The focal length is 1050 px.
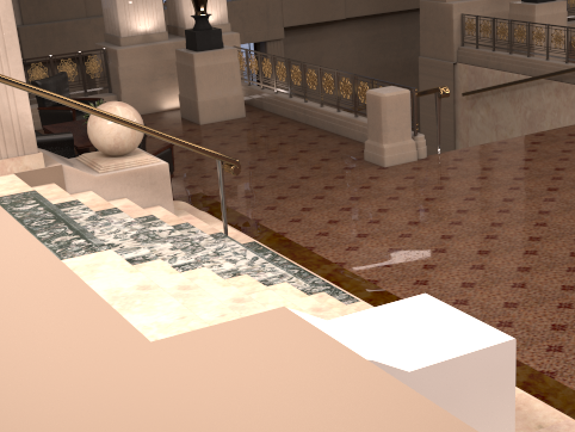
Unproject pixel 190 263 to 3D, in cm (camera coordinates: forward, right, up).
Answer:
(722, -66, -33)

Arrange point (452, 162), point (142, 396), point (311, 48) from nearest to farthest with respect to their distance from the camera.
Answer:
point (142, 396), point (452, 162), point (311, 48)

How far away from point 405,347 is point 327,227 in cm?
473

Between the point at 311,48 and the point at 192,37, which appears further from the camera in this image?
the point at 311,48

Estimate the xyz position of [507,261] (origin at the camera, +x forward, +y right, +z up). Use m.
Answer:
(8.80, 1.85, -0.39)

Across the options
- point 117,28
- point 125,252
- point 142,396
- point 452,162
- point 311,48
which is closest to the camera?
point 142,396

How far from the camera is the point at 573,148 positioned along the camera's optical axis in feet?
40.1

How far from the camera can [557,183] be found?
35.8 ft

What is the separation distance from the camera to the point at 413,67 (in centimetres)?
2669

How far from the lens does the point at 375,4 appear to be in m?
25.1

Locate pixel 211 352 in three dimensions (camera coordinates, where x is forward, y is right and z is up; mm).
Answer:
(5119, -371, -669)

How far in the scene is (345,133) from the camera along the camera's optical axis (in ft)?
44.6

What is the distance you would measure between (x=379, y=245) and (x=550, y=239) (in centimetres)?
151

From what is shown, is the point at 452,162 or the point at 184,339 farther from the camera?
the point at 452,162

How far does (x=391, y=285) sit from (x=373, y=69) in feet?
59.8

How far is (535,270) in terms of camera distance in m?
8.56

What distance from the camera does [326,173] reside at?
11.9 metres

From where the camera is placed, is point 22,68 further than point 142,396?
Yes

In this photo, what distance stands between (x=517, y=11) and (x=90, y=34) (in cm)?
897

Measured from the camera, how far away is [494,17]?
1847cm

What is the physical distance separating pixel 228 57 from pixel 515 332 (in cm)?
842

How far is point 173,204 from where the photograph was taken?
9.63 m

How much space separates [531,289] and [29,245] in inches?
150
